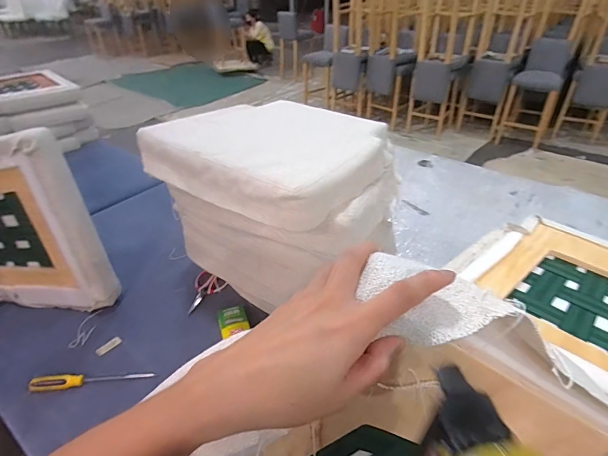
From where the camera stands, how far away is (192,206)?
38.18 inches

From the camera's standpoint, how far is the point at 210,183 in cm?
80.3

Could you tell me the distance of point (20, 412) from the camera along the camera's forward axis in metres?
0.946

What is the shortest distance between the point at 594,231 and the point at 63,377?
2.089 m

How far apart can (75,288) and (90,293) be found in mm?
64

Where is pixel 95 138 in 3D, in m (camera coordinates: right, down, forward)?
(-1.234, -0.532, 2.255)

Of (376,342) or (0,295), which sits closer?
(376,342)

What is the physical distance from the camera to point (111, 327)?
109.6cm

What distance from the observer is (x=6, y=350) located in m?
1.031

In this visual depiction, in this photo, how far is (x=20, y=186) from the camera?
954mm

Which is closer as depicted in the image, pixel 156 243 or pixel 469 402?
pixel 469 402

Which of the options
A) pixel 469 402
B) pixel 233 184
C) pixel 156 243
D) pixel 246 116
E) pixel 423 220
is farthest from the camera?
pixel 423 220

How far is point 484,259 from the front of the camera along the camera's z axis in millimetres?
789

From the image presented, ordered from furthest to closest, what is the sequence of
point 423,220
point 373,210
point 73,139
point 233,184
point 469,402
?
point 73,139 > point 423,220 > point 373,210 > point 233,184 > point 469,402

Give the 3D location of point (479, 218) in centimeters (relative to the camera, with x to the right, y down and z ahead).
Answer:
(82.7, -4.5, 175.9)

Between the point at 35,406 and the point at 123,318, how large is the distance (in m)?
0.283

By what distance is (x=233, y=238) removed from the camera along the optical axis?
0.954 metres

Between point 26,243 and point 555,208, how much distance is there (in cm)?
218.3

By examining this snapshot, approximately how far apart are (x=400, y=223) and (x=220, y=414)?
1528mm

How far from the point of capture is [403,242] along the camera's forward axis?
1.556 m

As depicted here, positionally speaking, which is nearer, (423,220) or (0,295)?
(0,295)

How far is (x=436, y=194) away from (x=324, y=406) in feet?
6.228

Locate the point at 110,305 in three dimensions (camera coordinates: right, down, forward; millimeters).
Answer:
(-557, 222, 1094)
